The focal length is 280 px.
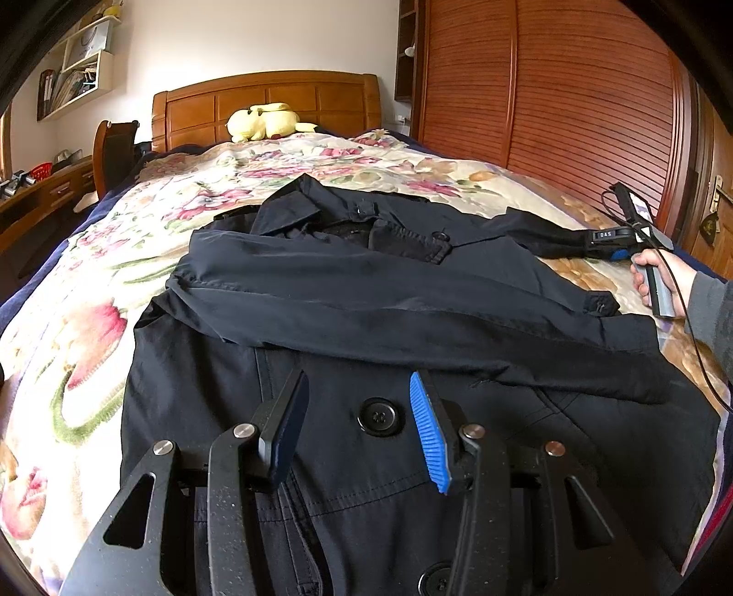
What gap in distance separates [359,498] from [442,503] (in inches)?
1.56

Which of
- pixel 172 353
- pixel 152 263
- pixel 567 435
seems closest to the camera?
pixel 567 435

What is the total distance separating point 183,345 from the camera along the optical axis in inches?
6.95

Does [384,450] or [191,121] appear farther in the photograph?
[191,121]

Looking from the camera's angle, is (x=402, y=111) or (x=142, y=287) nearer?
(x=142, y=287)

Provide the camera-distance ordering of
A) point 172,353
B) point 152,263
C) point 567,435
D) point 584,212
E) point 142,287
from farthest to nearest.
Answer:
point 584,212 > point 152,263 > point 142,287 > point 172,353 > point 567,435

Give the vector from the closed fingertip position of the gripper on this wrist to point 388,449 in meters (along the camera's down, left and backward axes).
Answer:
(0.038, -0.015, -0.003)

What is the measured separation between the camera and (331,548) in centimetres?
8.8

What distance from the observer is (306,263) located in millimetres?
257

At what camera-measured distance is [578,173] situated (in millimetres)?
630

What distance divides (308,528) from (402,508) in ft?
0.143

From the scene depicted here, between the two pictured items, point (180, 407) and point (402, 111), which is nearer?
point (180, 407)

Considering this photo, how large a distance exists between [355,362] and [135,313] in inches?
9.24

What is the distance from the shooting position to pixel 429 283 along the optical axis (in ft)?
0.822

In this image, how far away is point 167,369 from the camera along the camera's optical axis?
0.153 metres

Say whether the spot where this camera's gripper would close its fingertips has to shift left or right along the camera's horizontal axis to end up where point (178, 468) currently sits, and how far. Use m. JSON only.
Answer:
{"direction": "left", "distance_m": 0.051}

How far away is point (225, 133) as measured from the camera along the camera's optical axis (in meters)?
1.258

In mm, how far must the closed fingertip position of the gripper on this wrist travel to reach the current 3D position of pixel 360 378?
45

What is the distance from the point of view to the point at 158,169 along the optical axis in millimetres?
936

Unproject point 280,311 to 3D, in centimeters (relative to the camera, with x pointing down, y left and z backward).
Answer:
(0.2, 5.9, -20.3)

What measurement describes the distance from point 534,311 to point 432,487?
18.1cm

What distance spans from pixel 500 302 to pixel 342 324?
5.52 inches

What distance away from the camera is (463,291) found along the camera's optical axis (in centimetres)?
24.2

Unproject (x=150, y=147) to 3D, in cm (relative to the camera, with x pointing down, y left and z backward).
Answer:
(-93.3, 121.4, -110.8)

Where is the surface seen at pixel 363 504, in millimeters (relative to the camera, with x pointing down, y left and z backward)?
(90, -2, -108)

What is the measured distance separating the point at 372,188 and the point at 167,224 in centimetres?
41.7

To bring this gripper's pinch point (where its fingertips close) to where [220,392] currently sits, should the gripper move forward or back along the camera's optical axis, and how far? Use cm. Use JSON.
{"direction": "forward", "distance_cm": 2.2}
